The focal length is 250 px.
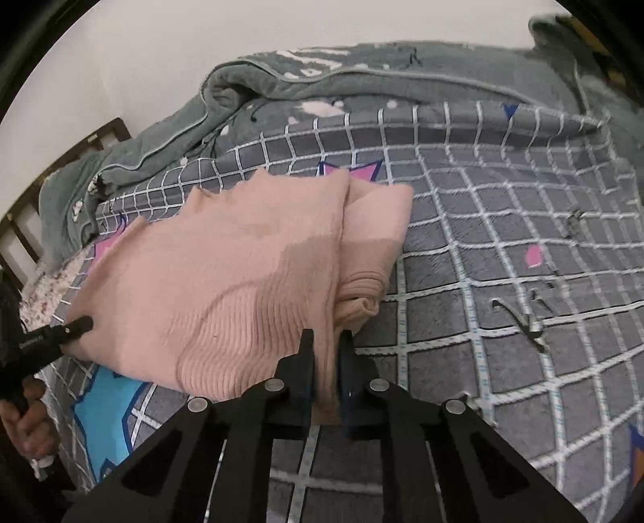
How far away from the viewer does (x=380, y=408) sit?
2.82 inches

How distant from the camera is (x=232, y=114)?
13.56 inches

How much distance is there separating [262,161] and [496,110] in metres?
0.330

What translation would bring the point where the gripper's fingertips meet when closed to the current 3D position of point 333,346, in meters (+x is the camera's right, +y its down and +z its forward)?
(0.002, -0.003, -0.017)

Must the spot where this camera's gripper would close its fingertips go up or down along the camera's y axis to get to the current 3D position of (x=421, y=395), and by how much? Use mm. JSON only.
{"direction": "down", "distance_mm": 24}

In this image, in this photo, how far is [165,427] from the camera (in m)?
0.054

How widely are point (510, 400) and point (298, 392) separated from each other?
0.101 m

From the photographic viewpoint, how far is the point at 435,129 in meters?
0.246

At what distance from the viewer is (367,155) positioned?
0.292 m

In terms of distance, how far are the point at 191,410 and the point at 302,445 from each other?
6.7 cm

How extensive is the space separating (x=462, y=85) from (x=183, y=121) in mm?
495

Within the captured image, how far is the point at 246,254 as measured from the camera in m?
0.177

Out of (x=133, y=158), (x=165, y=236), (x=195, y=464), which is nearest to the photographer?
(x=195, y=464)

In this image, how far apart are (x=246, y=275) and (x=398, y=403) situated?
0.124 metres

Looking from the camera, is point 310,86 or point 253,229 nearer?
point 253,229

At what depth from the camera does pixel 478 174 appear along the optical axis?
22.1cm

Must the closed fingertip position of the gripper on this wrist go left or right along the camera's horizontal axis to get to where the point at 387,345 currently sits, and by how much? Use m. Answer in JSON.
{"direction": "right", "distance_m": 0.033}

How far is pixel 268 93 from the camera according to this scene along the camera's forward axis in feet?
1.029

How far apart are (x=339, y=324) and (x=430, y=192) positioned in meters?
0.170

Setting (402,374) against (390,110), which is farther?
(390,110)

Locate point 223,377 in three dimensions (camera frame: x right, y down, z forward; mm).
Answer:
(-54, 54, 114)

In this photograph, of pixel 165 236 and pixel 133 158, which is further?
pixel 133 158

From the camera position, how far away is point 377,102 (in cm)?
27.4

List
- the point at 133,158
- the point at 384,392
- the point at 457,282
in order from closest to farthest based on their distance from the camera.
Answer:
the point at 384,392 → the point at 457,282 → the point at 133,158

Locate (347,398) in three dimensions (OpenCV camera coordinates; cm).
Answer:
(0.7, 4.2, 7.6)

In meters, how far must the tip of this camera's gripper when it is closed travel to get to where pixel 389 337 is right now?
0.036

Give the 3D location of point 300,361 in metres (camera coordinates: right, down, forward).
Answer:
(-0.011, 0.035, 0.095)
